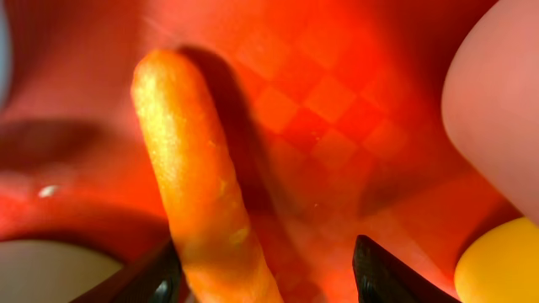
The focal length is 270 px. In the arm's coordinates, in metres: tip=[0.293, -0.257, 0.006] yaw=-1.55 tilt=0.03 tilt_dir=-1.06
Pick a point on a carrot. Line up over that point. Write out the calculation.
Carrot: at (229, 276)
Spot straight below the gripper: (266, 249)
Gap right in the image ≈ -0.012 m
Gap up in the image ≈ 0.000 m
Image right, in the arm's axes = (cos(yaw), sin(yaw)) = (cos(-1.55), sin(-1.55)) = (0.021, -1.000)
Image up, in the arm's axes = (-sin(yaw), cos(yaw)) = (1.000, 0.021)
Move = gap right · image right + gap up · image up = -0.012 · (0.021, -1.000) + 0.000 · (1.000, 0.021) = (0.000, 0.012) m
Target = tip + move = (0.293, -0.257) + (0.000, 0.012) = (0.293, -0.245) m
Distance to move = √(0.000² + 0.012²) = 0.012 m
Lined up to begin with (within 0.02 m)? 0.012 < 0.02, so yes
